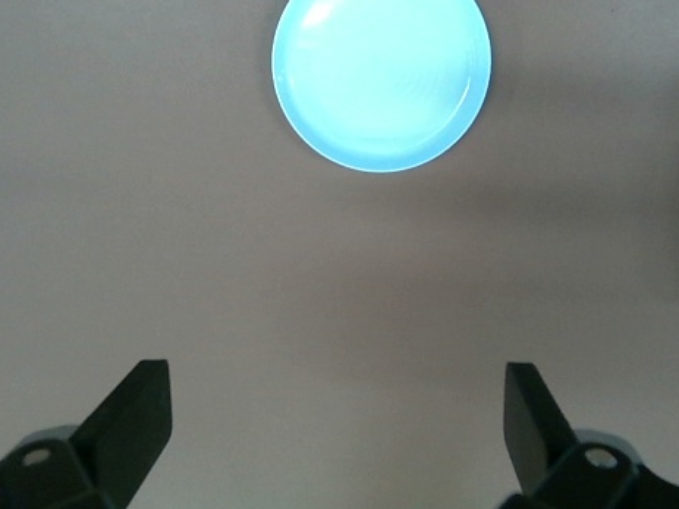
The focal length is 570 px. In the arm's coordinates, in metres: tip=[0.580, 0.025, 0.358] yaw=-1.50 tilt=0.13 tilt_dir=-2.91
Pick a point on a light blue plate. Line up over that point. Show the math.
Light blue plate: at (383, 52)
Going straight down, the gripper lands at: (352, 165)
Offset right in the image ≈ 0.029 m
Offset up in the image ≈ 0.098 m
Image right, in the arm's axes = (cos(yaw), sin(yaw)) = (cos(-1.50), sin(-1.50)) = (0.071, -0.997)
Image up, in the arm's axes = (-sin(yaw), cos(yaw)) = (0.997, 0.071)
Move = offset right × image right + offset up × image up = 0.029 × (0.071, -0.997) + 0.098 × (0.997, 0.071) = (0.100, -0.022) m
New position = tip + move = (0.580, 0.025) + (0.100, -0.022) = (0.680, 0.003) m
Distance to move = √(0.100² + (-0.022)²) = 0.102 m
Lined up already (within 0.02 m)? 0.102 ≥ 0.02, so no
